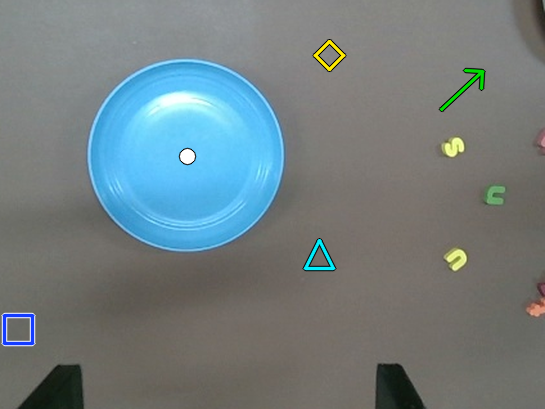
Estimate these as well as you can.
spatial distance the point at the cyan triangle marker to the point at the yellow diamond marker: 0.225 m
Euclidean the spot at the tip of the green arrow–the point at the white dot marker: 0.360 m
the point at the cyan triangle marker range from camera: 0.587 m
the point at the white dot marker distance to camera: 0.523 m
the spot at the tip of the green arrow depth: 0.586 m
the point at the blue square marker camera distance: 0.525 m
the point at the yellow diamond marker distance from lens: 0.540 m
